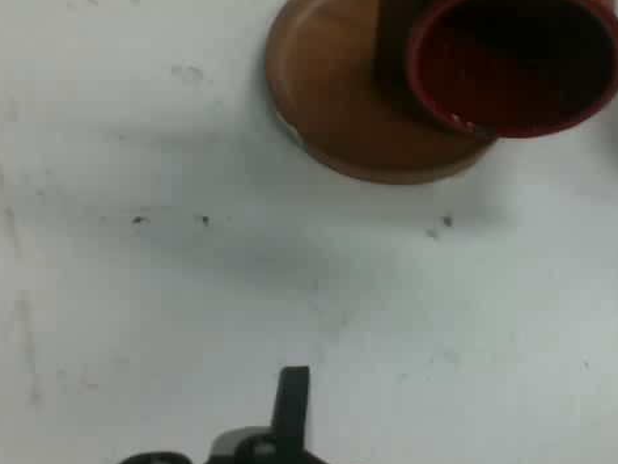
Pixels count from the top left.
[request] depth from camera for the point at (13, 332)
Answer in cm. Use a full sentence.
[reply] The distance between the lens and the point at (13, 332) is 41.0cm.
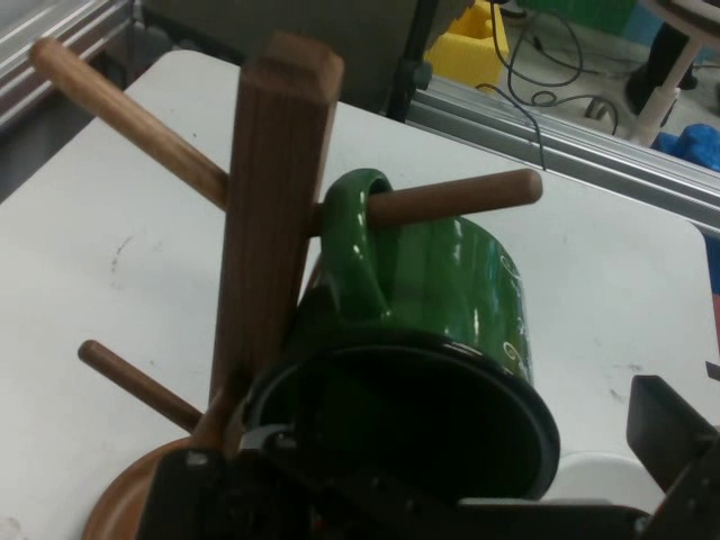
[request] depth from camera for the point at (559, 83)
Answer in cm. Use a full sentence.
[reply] The distance between the lens and the point at (559, 83) is 226.0cm.
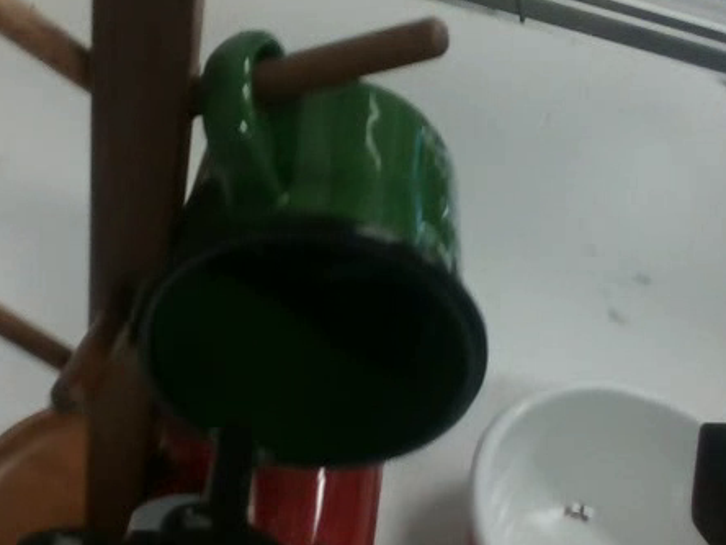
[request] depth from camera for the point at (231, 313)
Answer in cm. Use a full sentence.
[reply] The distance between the lens and the point at (231, 313) is 31.4cm.
